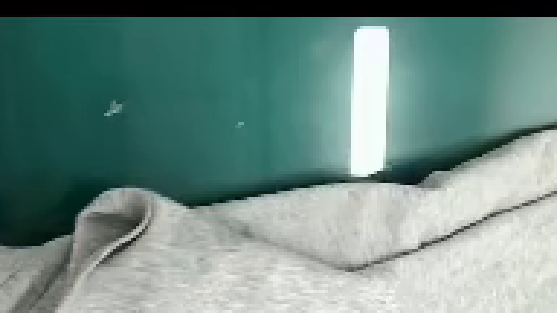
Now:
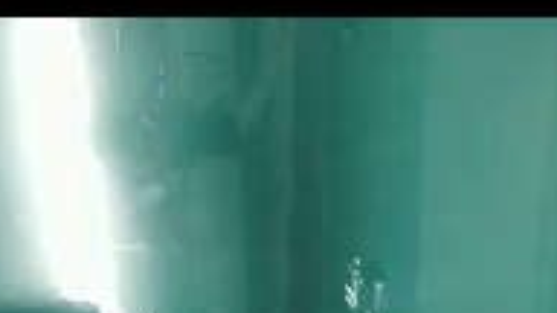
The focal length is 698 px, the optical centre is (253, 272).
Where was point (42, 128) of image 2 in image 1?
out of view
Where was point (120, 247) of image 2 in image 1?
out of view
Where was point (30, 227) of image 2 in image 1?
out of view
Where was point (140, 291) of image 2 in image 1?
out of view
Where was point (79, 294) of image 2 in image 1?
out of view
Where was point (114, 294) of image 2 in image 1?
out of view
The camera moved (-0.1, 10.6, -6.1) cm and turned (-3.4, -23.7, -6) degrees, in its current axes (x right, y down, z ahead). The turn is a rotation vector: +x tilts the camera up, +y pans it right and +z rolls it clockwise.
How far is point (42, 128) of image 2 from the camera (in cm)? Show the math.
Same point in image 1: out of view, so can't triangulate
Estimated depth: about 32.0 cm
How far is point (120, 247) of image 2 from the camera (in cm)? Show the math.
Same point in image 1: out of view, so can't triangulate
Estimated depth: about 34.6 cm
